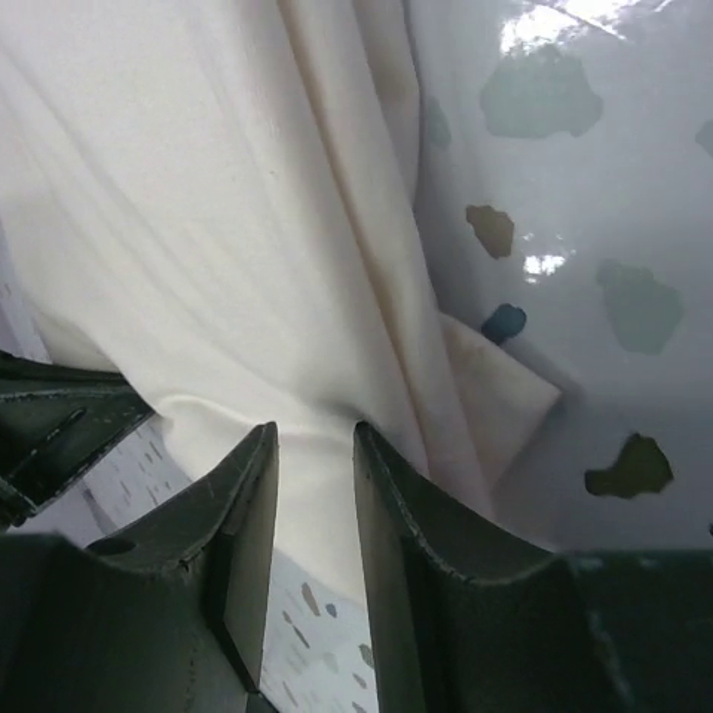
Please report the distance between the fingertips and the cloth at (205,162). In centimeters, please. No need to be exact.
=> 8
